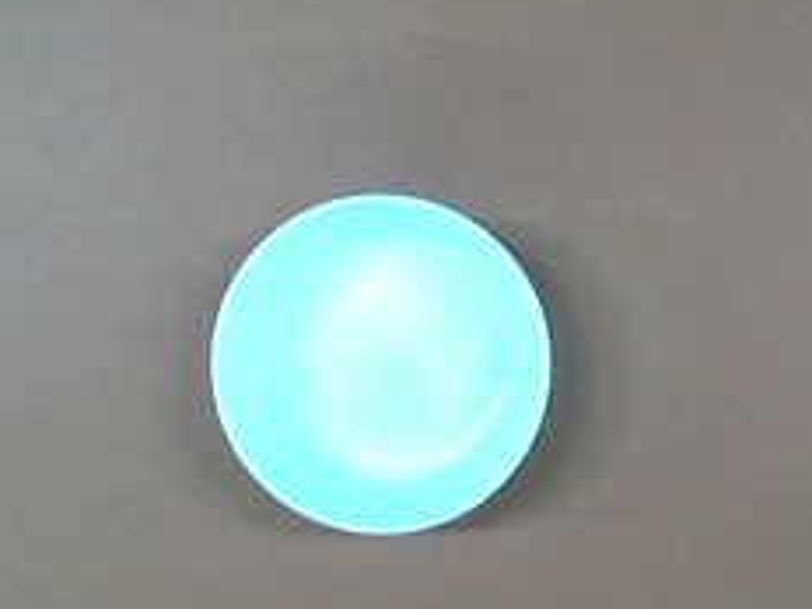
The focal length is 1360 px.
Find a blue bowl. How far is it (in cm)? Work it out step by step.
Position in the image: (386, 362)
Edges: (260, 243), (503, 485)
Apparent size = sqrt((503 - 260)^2 + (485 - 243)^2) = 343 px
Actual size ≈ 12.7 cm
Distance from the camera = focal length * actual size / apparent size = 1360 * 12.7 / 343 = 50.4 cm
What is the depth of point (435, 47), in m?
0.520
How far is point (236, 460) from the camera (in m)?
0.528
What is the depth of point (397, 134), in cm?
52.2
